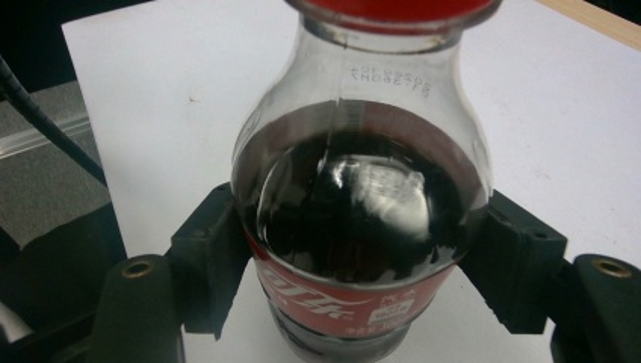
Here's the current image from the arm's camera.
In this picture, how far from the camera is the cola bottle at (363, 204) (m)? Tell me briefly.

Roughly 0.066 metres.

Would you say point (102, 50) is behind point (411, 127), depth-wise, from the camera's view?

Yes.

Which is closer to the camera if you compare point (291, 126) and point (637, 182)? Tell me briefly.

Point (291, 126) sits closer.

